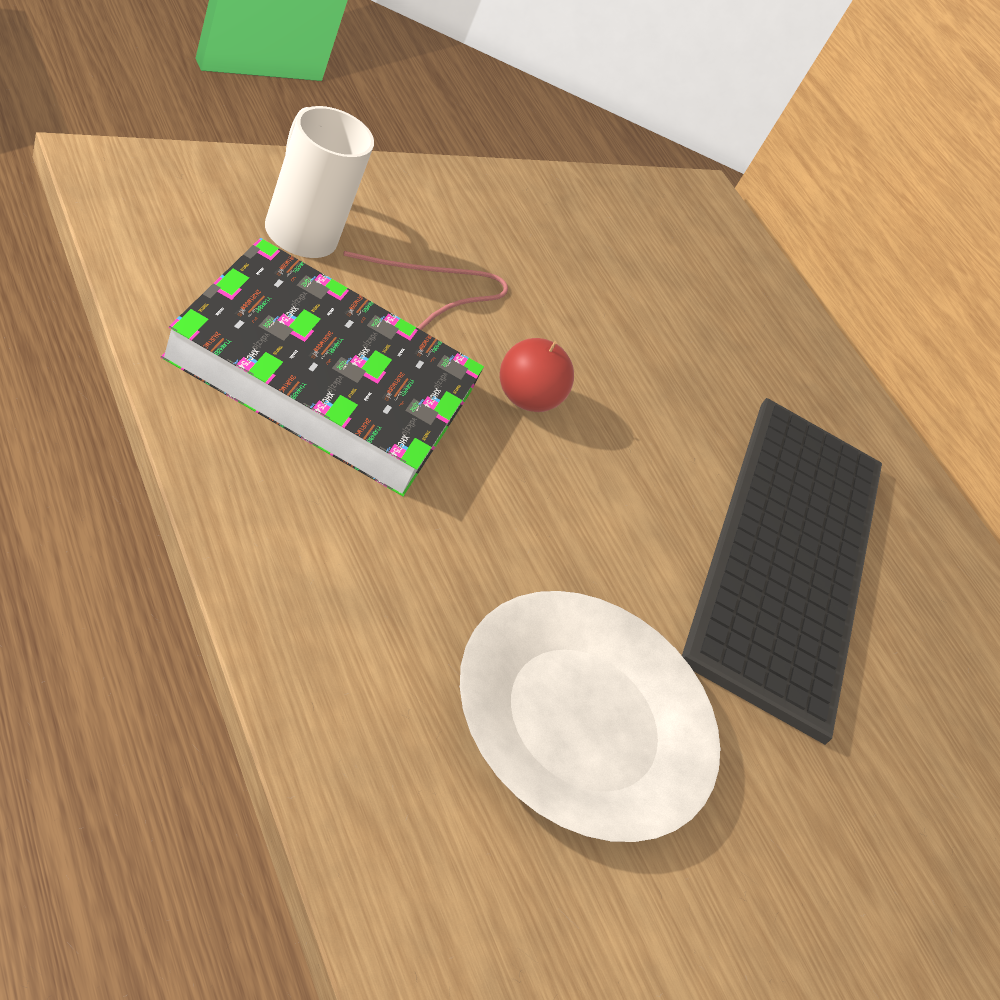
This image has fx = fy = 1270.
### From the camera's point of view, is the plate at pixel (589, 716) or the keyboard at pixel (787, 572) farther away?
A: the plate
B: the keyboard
B

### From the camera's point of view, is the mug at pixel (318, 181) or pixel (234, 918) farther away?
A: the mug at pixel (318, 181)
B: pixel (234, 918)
B

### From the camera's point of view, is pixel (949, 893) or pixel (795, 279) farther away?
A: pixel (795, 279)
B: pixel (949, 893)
A

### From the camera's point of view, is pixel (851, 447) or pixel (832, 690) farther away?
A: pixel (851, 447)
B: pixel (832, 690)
A

